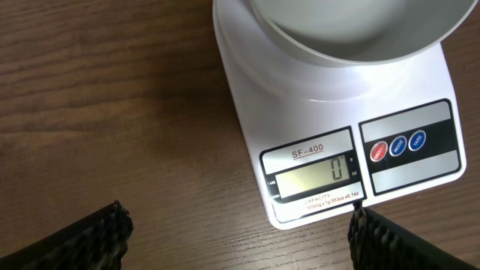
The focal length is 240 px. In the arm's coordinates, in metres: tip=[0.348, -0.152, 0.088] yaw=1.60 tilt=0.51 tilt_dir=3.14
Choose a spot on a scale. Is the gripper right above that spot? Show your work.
Scale: pixel (247, 112)
Where the gripper would land: (238, 184)
Offset right in the picture ≈ 0.006 m
Offset up in the picture ≈ 0.053 m
Picture right, in the arm's axes = (cos(yaw), sin(yaw)) = (cos(1.60), sin(1.60)) = (-0.029, 1.000)
Picture up, in the arm's axes = (-sin(yaw), cos(yaw)) = (-1.000, -0.029)
Move = offset right × picture right + offset up × picture up = 0.006 × (-0.029, 1.000) + 0.053 × (-1.000, -0.029) = (-0.053, 0.004) m
Target = tip + move = (0.348, -0.152) + (-0.053, 0.004) = (0.295, -0.148) m
Length of the move = √((-0.053)² + 0.004²) = 0.053 m
Lined up (within 0.02 m)? 0.053 ≥ 0.02, so no
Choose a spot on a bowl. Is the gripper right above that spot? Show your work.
Bowl: pixel (352, 34)
Where the gripper would land: (238, 184)
Offset right in the picture ≈ 0.073 m
Offset up in the picture ≈ 0.103 m
Picture right, in the arm's axes = (cos(yaw), sin(yaw)) = (cos(1.60), sin(1.60)) = (-0.029, 1.000)
Picture up, in the arm's axes = (-sin(yaw), cos(yaw)) = (-1.000, -0.029)
Move = offset right × picture right + offset up × picture up = 0.073 × (-0.029, 1.000) + 0.103 × (-1.000, -0.029) = (-0.105, 0.070) m
Target = tip + move = (0.348, -0.152) + (-0.105, 0.070) = (0.243, -0.082) m
Length of the move = √((-0.105)² + 0.070²) = 0.126 m
Lined up (within 0.02 m)? 0.126 ≥ 0.02, so no
